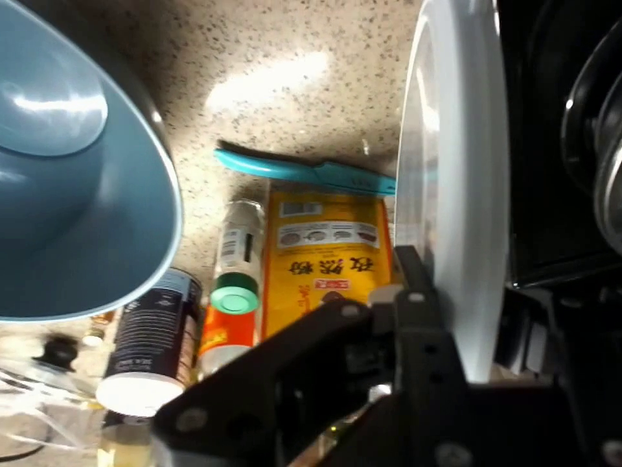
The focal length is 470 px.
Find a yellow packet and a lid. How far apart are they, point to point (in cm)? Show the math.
Yellow packet: pixel (328, 240), depth ≈ 43.4 cm
Lid: pixel (234, 297), depth ≈ 40.8 cm
Difference in the image plane ≈ 9.4 cm
Depth difference = 43.4 - 40.8 = 2.6 cm
Total distance = √(difference in the image plane² + depth difference²) = √(9.4² + 2.6²) = 9.8 cm
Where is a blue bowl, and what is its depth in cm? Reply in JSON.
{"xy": [52, 198], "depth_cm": 43.4}
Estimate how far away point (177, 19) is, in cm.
35.1
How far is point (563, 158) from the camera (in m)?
0.404
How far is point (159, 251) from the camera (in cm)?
36.3
